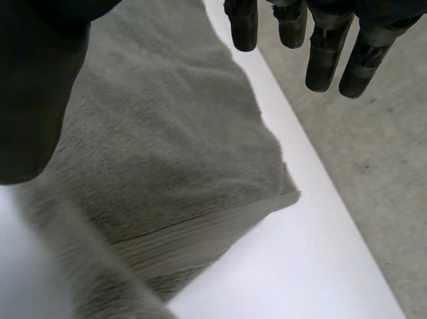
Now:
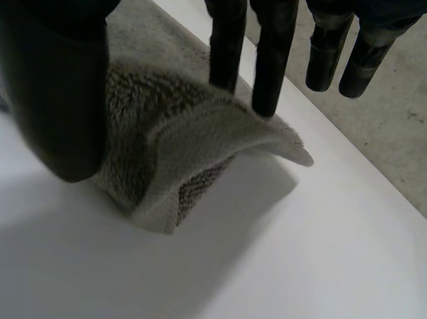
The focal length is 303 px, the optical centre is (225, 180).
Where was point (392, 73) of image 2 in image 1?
[397, 183]
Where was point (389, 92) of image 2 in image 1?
[390, 200]
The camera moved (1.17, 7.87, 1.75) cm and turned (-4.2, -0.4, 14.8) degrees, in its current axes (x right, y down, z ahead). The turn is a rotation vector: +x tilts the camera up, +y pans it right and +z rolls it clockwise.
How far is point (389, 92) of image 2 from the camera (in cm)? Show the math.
Same point in image 1: (390, 200)
Lens distortion: small
With the camera's turn undone = (390, 200) rotated by (4.2, 0.4, -14.8) degrees = (390, 135)
Shift in y = 135 - 92 = 43 px
Pixels from centre = 135 - 180 = -45 px
Depth = (focal length · move down - pixels from centre · move ahead) / shift = (303 · 7.87 - (-45) · 1.75) / 43 = (2384.61 - (-78.75)) / 43 = 2463.36 / 43 = 57.3 cm
